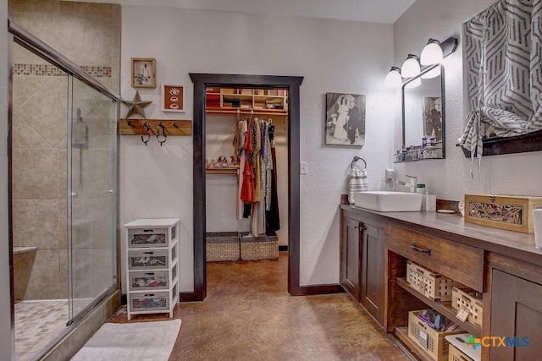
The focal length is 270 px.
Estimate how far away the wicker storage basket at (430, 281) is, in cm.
144.7
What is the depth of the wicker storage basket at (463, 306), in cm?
125.1
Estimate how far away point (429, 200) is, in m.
2.004
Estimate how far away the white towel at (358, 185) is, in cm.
248.6
